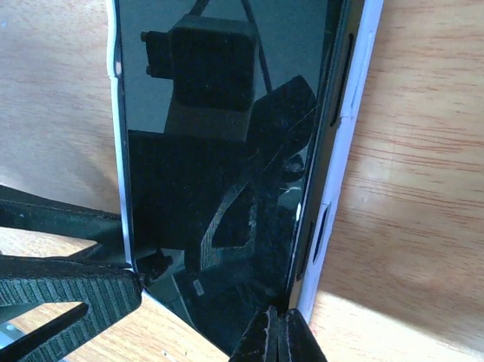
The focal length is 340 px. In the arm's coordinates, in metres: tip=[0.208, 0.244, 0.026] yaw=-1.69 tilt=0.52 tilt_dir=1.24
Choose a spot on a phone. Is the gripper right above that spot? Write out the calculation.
Phone: pixel (236, 93)
Spot straight below the gripper: (286, 317)
Error right in the image ≈ -0.016 m
Error up in the image ≈ 0.063 m
Image right, in the arm's axes = (cos(yaw), sin(yaw)) = (cos(-1.69), sin(-1.69)) = (-0.119, -0.993)
Image up, in the arm's axes = (-sin(yaw), cos(yaw)) = (0.993, -0.119)
Move = error right * image right + error up * image up = -0.016 * (-0.119, -0.993) + 0.063 * (0.993, -0.119) = (0.064, 0.008) m
Goal = tip + move = (0.208, 0.244) + (0.064, 0.008) = (0.272, 0.252) m
Length of the move = sqrt(0.064^2 + 0.008^2) = 0.064 m
Lined up (within 0.02 m)? 0.064 >= 0.02, so no
